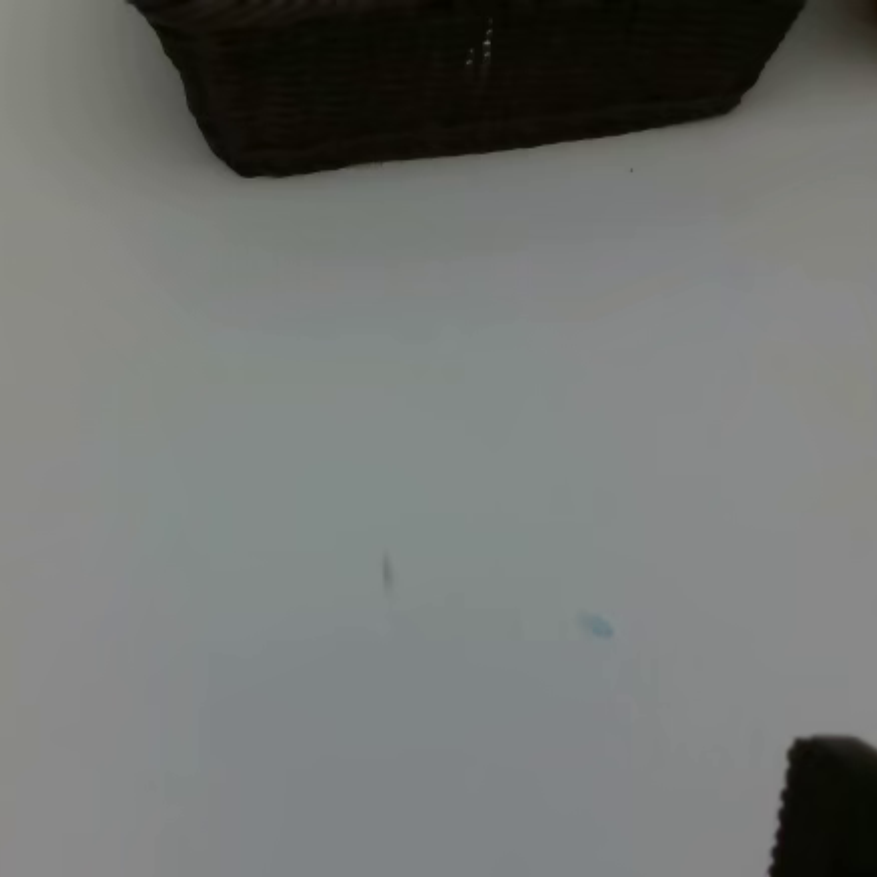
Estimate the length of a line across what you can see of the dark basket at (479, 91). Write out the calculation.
Physical size ≈ 24.8 cm
Opposite edges: (183, 89), (749, 89)
Size in pixels = 749 − 183 = 566 px
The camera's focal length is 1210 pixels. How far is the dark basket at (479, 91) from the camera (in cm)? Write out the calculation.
Distance = focal length × physical size ÷ size in pixels = 1210 × 24.8 ÷ 566 = 53.0 cm
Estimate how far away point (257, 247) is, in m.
0.507
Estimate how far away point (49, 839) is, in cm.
36.1
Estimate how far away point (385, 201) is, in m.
0.523
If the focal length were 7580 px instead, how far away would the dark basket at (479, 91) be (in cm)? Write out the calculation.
Distance = focal length × physical size ÷ size in pixels = 7580 × 24.8 ÷ 566 = 332.1 cm
